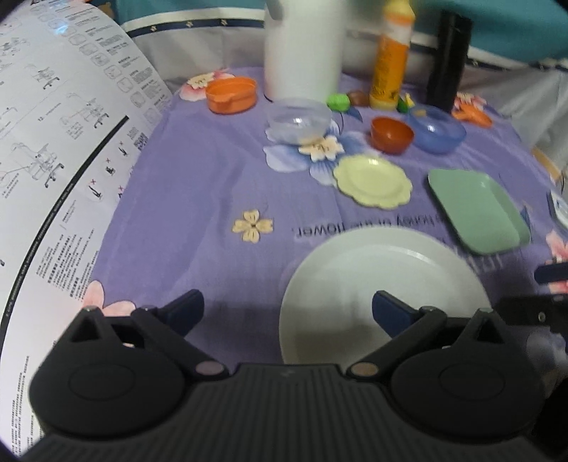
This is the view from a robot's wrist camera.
Q: distance between the surface at <354, 283> and the large white plate at <349, 290>? Give it in cm. Leave out the unit. -> 0.8
which one closer to camera, the surface at <230, 64> or the large white plate at <349, 290>? -> large white plate at <349, 290>
If you stretched a string from the surface at <230, 64> straight to the surface at <215, 151>, how long would it be? Give it in cm. Leave out the unit. -> 30.8
Can you tell how far the surface at <414, 53> is from the camera? Give it in cm. Leave out the unit. -> 42.1
